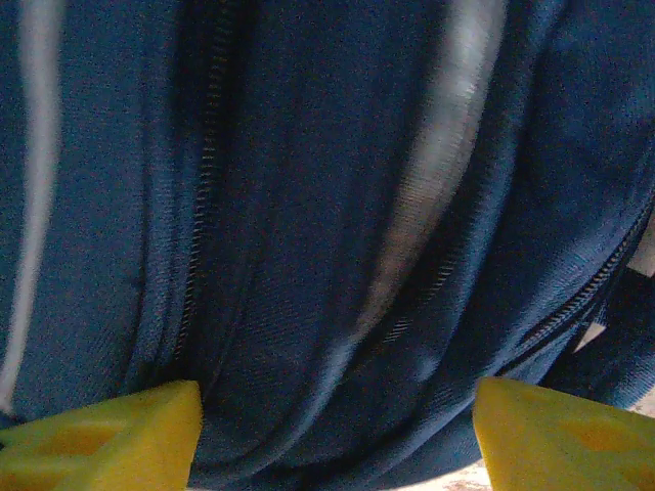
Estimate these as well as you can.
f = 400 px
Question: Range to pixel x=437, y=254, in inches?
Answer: 3.4

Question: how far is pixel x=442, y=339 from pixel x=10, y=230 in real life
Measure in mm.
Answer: 94

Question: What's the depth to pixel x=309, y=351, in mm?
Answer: 89

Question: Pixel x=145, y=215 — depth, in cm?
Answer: 7.6

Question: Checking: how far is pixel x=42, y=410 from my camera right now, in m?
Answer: 0.093

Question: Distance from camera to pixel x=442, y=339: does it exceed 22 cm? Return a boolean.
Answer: False

